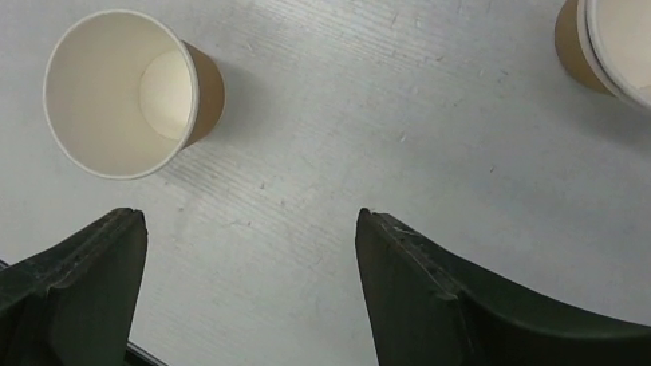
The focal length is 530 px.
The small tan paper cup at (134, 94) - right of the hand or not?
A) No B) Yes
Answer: A)
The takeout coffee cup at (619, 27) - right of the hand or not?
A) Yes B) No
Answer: A)
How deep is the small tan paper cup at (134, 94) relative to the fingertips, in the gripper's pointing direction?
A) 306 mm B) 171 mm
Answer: B)
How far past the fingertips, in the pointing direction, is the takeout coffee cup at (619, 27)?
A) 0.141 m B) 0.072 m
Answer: A)
